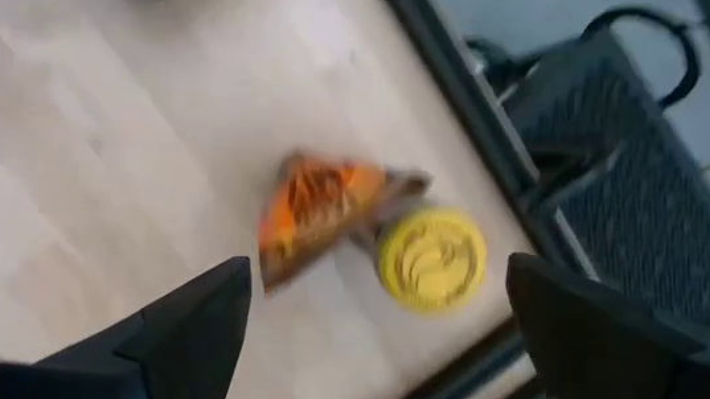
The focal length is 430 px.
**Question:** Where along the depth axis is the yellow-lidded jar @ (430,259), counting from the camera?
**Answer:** Close to 190 mm.

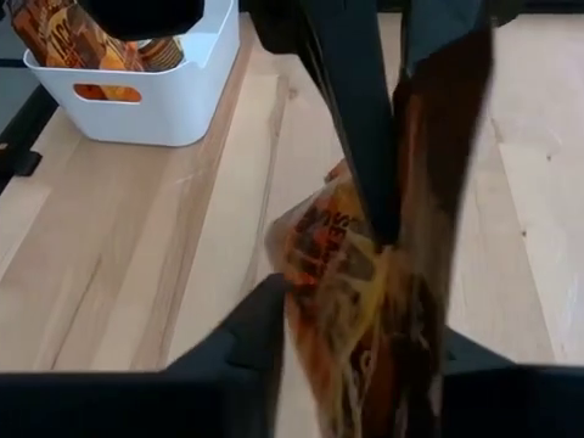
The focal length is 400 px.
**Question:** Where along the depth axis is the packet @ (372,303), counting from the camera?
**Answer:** Close to 83 mm.

